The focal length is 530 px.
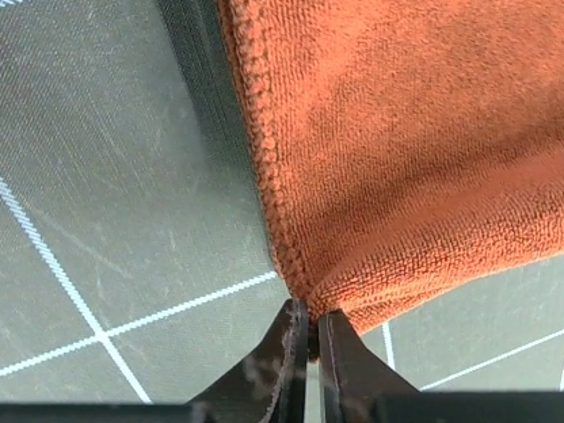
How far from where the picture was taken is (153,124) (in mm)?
156

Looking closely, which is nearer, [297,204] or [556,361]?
[297,204]

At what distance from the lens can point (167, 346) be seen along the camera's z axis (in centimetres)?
20.3

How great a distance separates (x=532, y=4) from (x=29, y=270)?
0.17 metres

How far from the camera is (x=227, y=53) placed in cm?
14.7

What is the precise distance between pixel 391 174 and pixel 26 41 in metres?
0.11

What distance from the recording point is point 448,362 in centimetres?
25.7

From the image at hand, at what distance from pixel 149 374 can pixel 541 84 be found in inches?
7.01

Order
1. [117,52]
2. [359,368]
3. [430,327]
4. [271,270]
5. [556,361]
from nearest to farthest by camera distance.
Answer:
1. [359,368]
2. [117,52]
3. [271,270]
4. [430,327]
5. [556,361]

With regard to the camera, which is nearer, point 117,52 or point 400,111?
point 117,52

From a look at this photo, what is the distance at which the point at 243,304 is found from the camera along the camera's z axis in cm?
20.1

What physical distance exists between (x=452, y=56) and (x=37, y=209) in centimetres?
13.2

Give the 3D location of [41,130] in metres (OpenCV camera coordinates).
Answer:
(-0.064, -0.021, 0.150)

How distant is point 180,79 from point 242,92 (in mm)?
17

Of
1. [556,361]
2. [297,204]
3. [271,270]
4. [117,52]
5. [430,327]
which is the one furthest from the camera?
[556,361]

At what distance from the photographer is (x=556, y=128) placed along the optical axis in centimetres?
18.1

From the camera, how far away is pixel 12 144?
150 millimetres

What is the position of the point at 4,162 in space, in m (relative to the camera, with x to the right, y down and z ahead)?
(-0.075, -0.013, 0.152)

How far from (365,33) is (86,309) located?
5.00 inches

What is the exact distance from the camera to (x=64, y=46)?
0.461 ft

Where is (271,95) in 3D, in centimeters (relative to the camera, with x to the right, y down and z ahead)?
(-0.3, -3.2, 15.1)

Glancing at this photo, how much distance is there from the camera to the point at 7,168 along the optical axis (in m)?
0.15

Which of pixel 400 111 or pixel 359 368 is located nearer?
pixel 359 368
